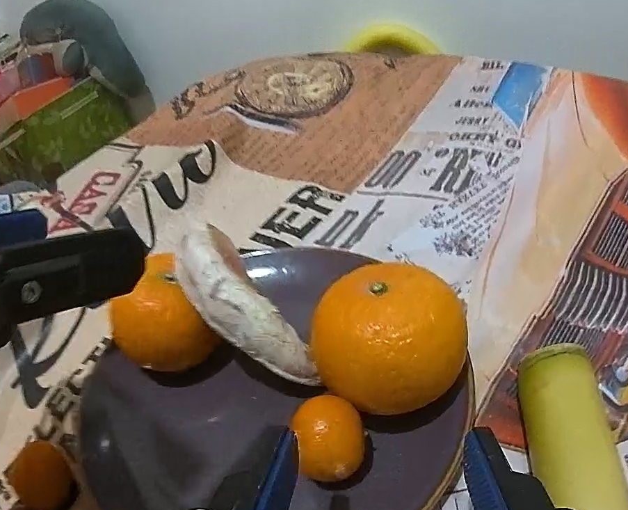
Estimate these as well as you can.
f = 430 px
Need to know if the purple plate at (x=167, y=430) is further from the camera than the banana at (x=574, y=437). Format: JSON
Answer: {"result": true}
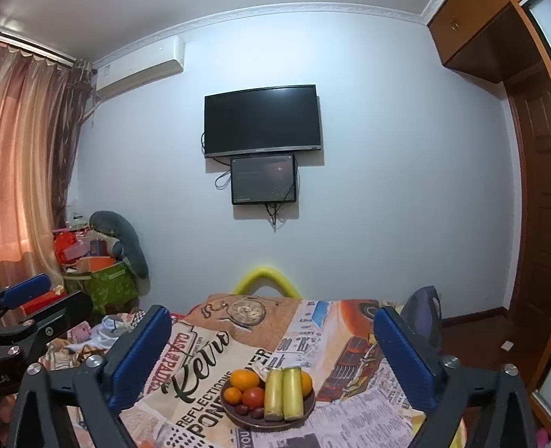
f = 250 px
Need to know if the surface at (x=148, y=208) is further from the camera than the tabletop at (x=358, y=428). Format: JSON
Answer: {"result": true}
